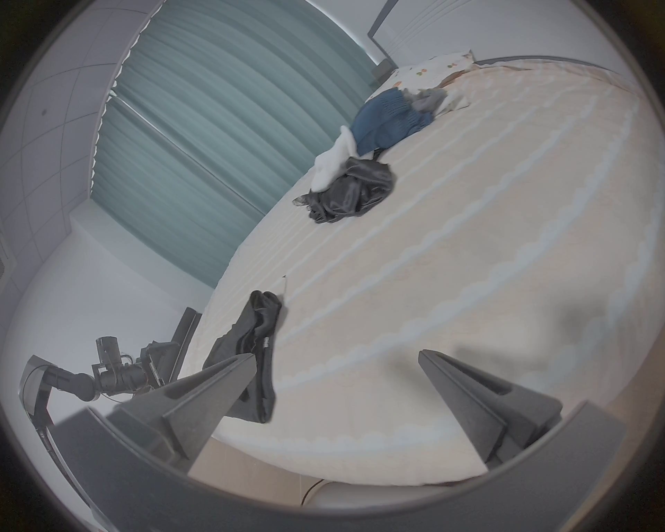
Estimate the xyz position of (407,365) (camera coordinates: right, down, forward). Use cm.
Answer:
(5.9, 7.7, 12.4)

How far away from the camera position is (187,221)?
173.0 cm

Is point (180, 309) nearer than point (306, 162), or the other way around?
point (306, 162)

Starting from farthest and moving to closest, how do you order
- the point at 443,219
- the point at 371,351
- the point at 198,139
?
the point at 198,139, the point at 443,219, the point at 371,351

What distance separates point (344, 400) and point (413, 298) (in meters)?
0.113

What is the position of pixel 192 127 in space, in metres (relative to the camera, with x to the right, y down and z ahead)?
(-1.272, -1.261, 1.106)

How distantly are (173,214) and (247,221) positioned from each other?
96.9 cm

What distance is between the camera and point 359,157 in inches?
15.30

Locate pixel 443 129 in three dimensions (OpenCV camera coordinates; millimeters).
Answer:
(224, -273, 268)

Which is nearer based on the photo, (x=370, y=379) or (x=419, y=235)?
(x=370, y=379)

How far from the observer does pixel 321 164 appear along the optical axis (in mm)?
386

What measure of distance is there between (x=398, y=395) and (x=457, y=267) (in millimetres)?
116

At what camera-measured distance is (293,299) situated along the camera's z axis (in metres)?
0.313

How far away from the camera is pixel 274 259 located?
0.526m

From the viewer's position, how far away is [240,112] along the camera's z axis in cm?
112.2

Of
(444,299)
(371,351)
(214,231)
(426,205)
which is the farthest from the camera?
(214,231)

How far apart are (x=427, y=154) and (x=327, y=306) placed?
0.307m

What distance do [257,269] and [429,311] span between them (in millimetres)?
587

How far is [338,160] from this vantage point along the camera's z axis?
35.8 cm

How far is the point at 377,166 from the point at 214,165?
1802 mm

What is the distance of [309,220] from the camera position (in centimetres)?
48.7

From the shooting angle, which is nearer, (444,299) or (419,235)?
(444,299)

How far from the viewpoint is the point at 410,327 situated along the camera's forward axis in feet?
0.462
